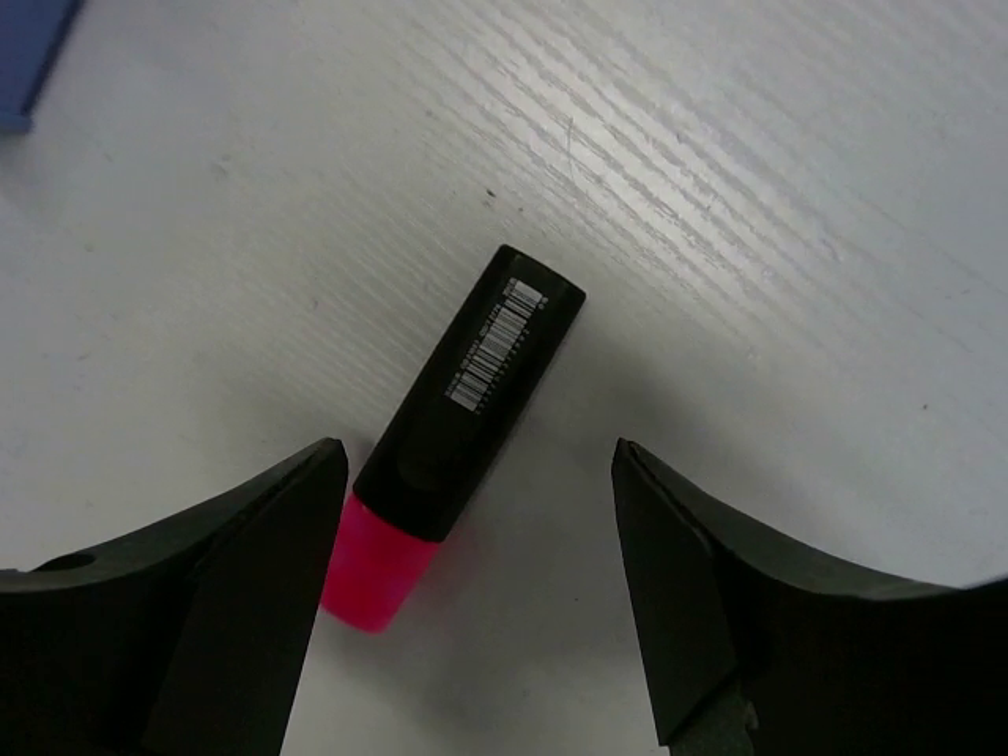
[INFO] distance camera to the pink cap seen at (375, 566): 6.1 in.
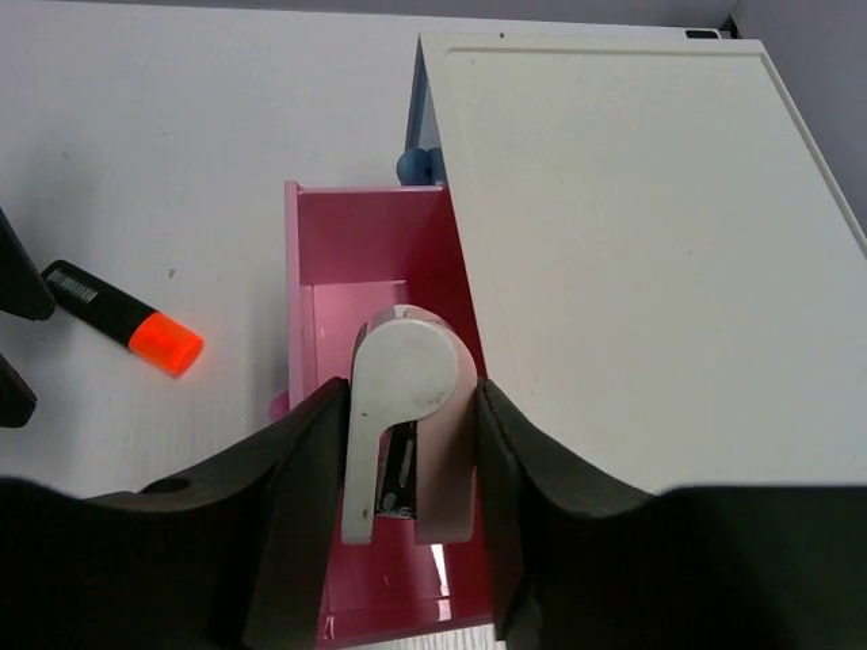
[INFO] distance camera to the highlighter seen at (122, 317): 12.0 in.
